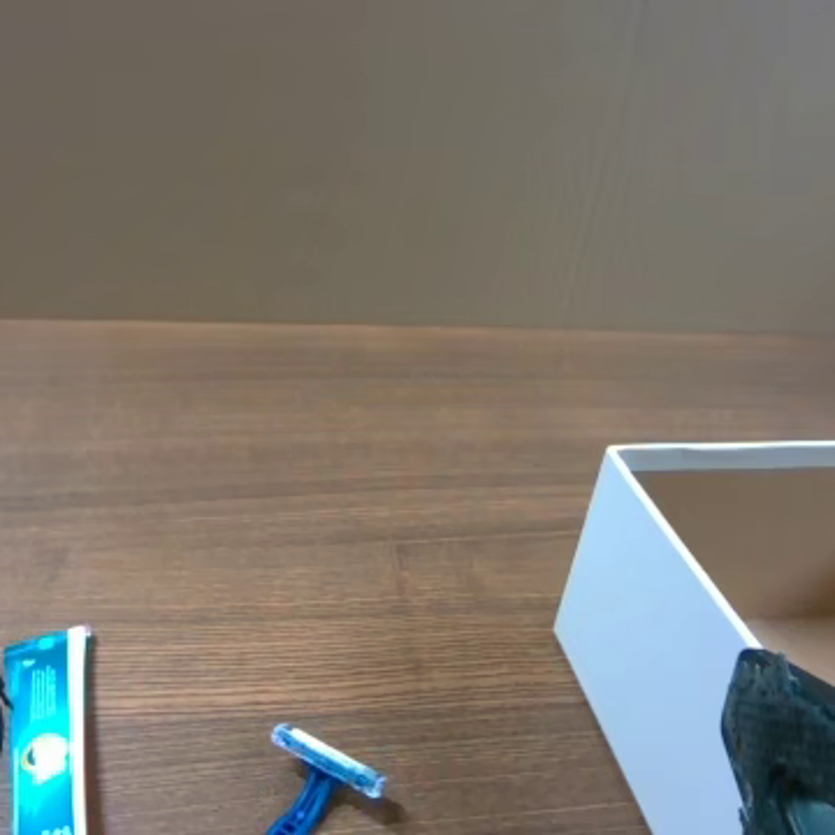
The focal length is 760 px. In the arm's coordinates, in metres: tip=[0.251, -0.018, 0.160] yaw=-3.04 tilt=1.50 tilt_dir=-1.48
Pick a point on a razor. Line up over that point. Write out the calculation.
Razor: at (328, 778)
Going straight down, the gripper lands: below the image
Offset right in the image ~ 0.000 m
Offset up in the image ~ 0.101 m
Image right, in the arm's axes = (cos(yaw), sin(yaw)) = (cos(-3.04), sin(-3.04)) = (-0.995, -0.101)
Image up, in the arm's axes = (-sin(yaw), cos(yaw)) = (0.101, -0.995)
Move = offset right * image right + offset up * image up = 0.000 * (-0.995, -0.101) + 0.101 * (0.101, -0.995) = (0.010, -0.100) m
Target = tip + move = (0.251, -0.018) + (0.010, -0.100) = (0.261, -0.118) m
Distance to move = sqrt(0.010**2 + (-0.100)**2) = 0.100 m
Lined up before moving (within 0.02 m)? 0.100 >= 0.02, so no
